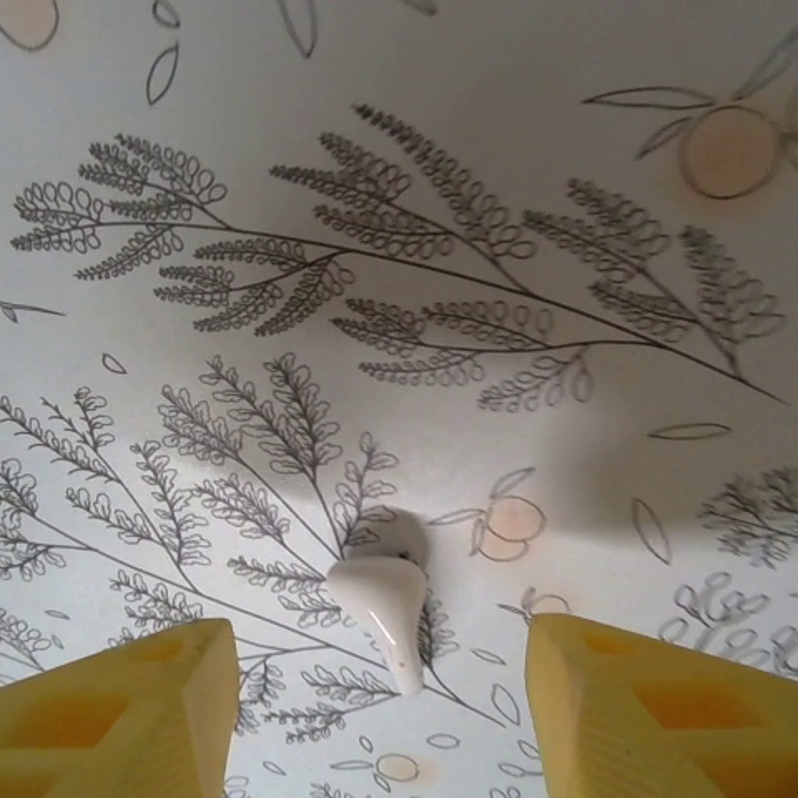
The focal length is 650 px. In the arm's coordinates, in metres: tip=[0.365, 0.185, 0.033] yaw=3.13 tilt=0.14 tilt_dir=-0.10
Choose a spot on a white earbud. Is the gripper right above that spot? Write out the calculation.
White earbud: pixel (386, 604)
Where the gripper would land: (393, 575)
Offset right in the picture: about -0.001 m
Offset up in the picture: about -0.005 m
Picture right, in the arm's axes = (cos(yaw), sin(yaw)) = (cos(3.13), sin(3.13)) = (-1.000, 0.012)
Picture up, in the arm's axes = (-sin(yaw), cos(yaw)) = (-0.012, -1.000)
Move = offset right * picture right + offset up * picture up = -0.001 * (-1.000, 0.012) + (-0.005) * (-0.012, -1.000) = (0.001, 0.005) m
New position = tip + move = (0.365, 0.185) + (0.001, 0.005) = (0.366, 0.190) m
Distance to move = sqrt(0.001^2 + 0.005^2) = 0.005 m
Lined up (within 0.02 m)? 0.005 < 0.02, so yes
